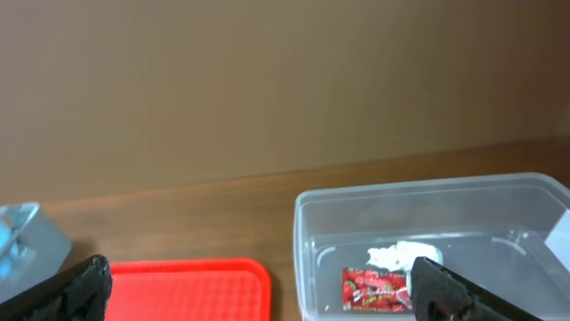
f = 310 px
What do the fingertips have to move, sideways, up/down and forward/back, to reach the red wrapper in cm? Number only. Count right and down and forward as positive.
[14.2, 24.4, 21.2]
